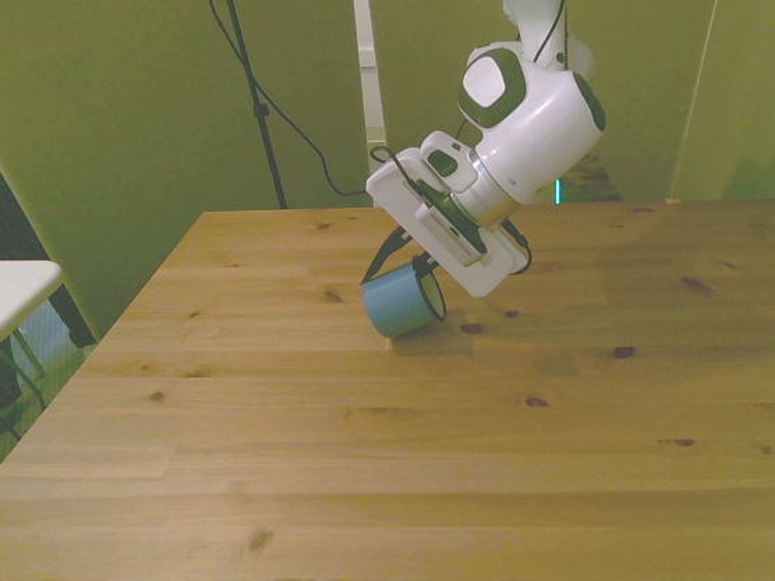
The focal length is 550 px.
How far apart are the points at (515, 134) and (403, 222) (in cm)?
16.5
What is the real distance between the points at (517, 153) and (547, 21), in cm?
25.6
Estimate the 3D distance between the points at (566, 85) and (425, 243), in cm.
23.4
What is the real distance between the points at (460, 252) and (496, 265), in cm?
4.5
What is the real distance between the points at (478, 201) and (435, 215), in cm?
6.3
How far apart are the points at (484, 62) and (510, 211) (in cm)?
16.9
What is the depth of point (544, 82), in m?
0.575
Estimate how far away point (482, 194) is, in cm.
58.9
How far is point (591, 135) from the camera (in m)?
0.565
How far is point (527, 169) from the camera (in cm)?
57.6
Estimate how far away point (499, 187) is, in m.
0.584
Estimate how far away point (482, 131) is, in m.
0.611
